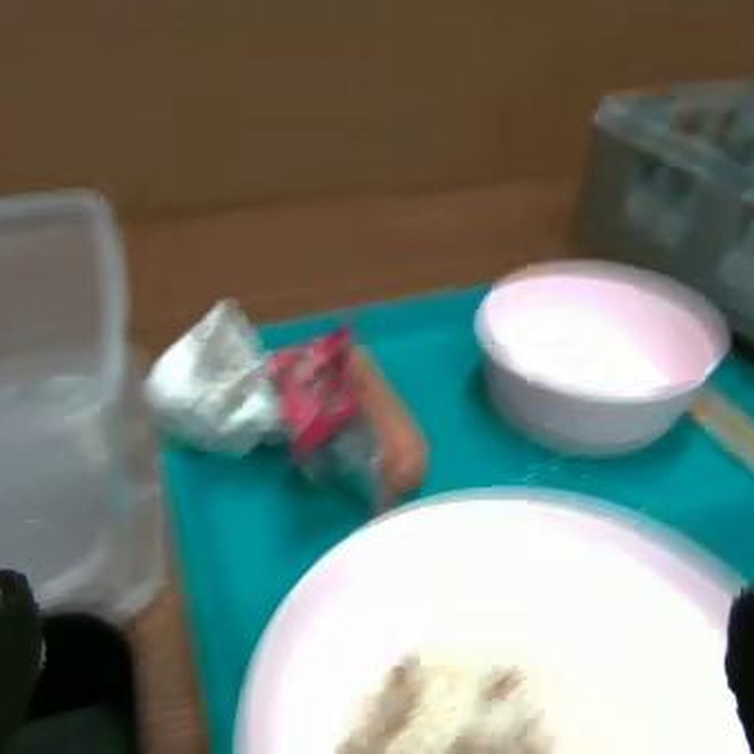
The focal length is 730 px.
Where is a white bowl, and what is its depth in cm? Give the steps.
Location: (603, 341)
Edge pixels: (500, 282), (679, 414)
Span in pixels = sqrt((679 - 500)^2 + (414 - 282)^2) = 222 px
Physical span ≈ 11.9 cm
Distance from the camera = focal length * physical span / span in pixels = 730 * 11.9 / 222 = 39.1 cm
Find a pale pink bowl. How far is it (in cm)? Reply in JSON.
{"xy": [530, 577], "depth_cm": 27.6}
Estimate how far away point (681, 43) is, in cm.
66.0
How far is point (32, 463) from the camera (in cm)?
23.3
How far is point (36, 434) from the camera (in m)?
0.225
